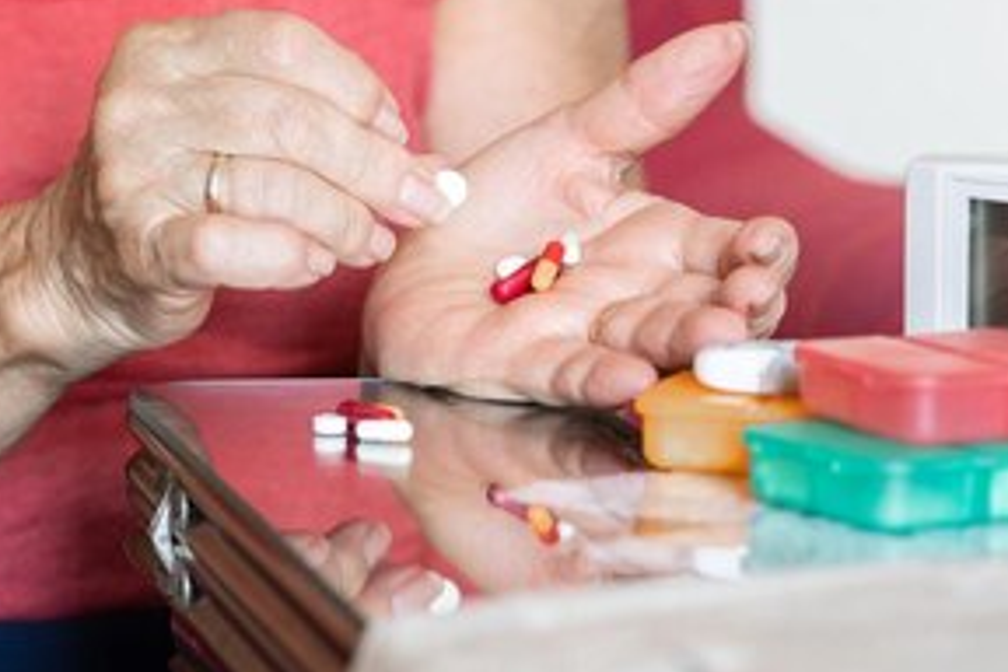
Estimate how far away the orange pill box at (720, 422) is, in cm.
96.2
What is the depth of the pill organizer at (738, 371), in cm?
97.9
